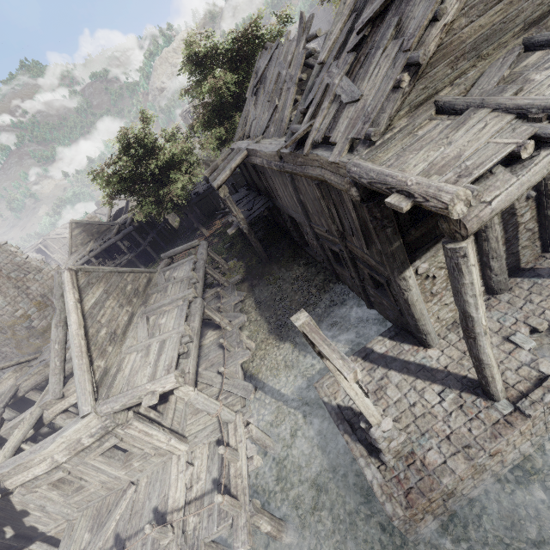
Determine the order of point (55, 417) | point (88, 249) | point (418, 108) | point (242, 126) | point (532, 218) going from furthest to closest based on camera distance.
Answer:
point (88, 249)
point (242, 126)
point (55, 417)
point (532, 218)
point (418, 108)

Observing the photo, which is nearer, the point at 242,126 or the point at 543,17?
the point at 543,17

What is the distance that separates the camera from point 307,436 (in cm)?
954

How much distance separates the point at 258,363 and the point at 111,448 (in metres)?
6.18

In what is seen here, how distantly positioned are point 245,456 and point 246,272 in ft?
35.2

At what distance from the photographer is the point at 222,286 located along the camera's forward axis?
1664 cm

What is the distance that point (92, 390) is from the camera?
318 inches

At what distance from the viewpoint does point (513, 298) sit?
7883 millimetres

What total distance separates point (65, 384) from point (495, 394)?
45.1 ft

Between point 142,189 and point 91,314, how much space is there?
17.9 metres

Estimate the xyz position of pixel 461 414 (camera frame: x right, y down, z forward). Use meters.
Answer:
(4.42, 3.30, 6.51)

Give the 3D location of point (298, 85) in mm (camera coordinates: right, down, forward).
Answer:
(1490, -11951, 17344)

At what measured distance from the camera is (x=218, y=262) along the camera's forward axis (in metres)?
18.2

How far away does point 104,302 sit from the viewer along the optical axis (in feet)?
34.8

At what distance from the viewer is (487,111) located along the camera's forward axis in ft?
15.9

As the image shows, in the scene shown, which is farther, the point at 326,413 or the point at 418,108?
the point at 326,413

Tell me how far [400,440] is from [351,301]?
21.9 feet

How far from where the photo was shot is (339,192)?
7117 mm

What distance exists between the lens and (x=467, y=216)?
165 inches

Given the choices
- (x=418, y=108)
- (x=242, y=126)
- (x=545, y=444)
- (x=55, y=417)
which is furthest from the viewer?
(x=242, y=126)

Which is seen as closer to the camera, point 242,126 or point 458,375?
point 458,375

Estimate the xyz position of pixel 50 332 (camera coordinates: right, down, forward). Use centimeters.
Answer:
(-1837, 467, 2248)

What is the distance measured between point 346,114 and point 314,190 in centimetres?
263
